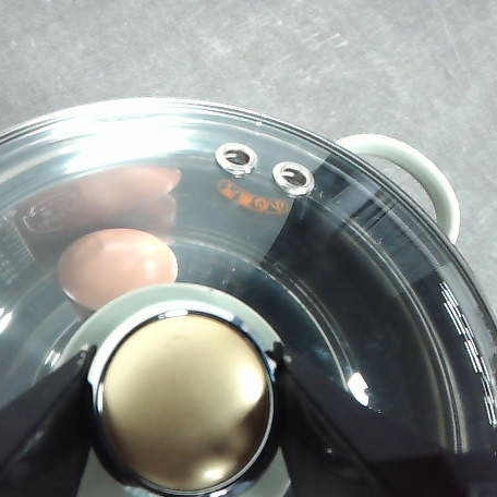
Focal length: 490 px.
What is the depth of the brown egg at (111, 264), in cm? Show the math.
Real size: about 5.0 cm
Opposite edges: (60, 283), (166, 245)
Apparent size = sqrt((166 - 60)^2 + (283 - 245)^2) = 113 px
Distance from the camera = focal length * real size / apparent size = 490 * 5.0 / 113 = 21.7 cm
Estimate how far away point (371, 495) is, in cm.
7.3
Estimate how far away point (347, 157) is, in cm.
20.3
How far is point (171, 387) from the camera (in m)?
0.109
